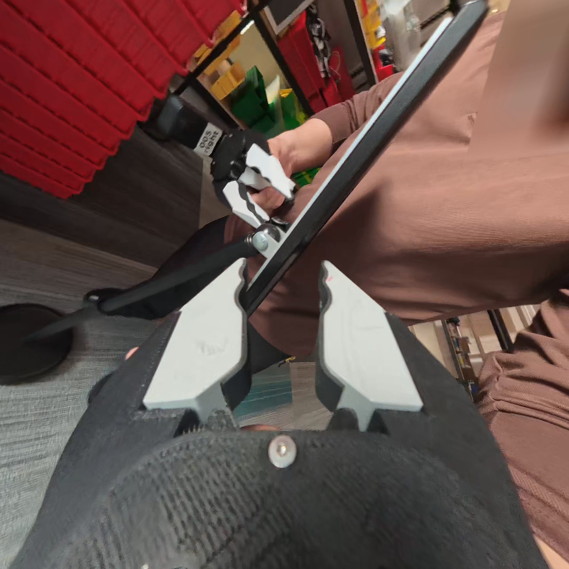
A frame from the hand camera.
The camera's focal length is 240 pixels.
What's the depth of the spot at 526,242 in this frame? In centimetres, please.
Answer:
22.3 centimetres.
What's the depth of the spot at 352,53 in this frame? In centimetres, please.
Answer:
197.7 centimetres.
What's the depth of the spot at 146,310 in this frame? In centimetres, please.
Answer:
95.7 centimetres.
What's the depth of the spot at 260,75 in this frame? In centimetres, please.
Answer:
193.8 centimetres.
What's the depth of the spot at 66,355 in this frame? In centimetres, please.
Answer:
81.9 centimetres.
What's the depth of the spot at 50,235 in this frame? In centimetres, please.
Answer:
87.8 centimetres.
